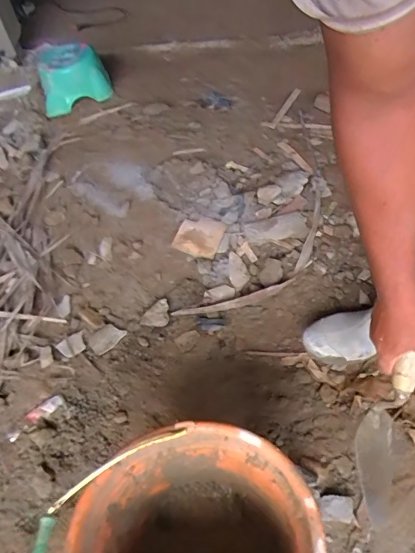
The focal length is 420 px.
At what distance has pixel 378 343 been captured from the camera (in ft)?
1.814

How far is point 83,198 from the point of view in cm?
113.3

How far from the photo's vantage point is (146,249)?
1023 millimetres

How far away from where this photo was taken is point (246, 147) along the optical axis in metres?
1.175

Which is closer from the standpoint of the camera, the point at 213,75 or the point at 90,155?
the point at 90,155

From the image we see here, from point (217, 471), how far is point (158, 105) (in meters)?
1.077

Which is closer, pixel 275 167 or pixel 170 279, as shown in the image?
pixel 170 279

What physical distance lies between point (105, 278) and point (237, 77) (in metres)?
0.881

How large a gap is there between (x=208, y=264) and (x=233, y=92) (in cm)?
73.0

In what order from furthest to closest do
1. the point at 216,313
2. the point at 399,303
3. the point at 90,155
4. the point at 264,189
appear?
the point at 90,155
the point at 264,189
the point at 216,313
the point at 399,303

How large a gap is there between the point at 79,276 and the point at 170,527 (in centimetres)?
56.9

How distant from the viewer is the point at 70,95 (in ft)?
4.322

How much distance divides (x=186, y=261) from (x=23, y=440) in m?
0.498

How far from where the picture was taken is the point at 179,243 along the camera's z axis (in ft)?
3.334

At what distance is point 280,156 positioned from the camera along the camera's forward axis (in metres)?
1.170

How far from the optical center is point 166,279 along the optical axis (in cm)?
98.3

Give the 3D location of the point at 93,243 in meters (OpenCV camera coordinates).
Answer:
(-0.276, -0.081, 1.023)

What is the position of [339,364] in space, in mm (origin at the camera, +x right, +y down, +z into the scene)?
(251, 167, 801)

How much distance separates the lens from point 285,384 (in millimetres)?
814

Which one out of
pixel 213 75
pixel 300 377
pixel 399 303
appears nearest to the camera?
pixel 399 303

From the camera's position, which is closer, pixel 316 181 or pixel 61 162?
pixel 316 181

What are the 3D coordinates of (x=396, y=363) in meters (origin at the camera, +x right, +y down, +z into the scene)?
(0.255, 0.117, 0.567)

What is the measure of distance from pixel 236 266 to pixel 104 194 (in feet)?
1.386
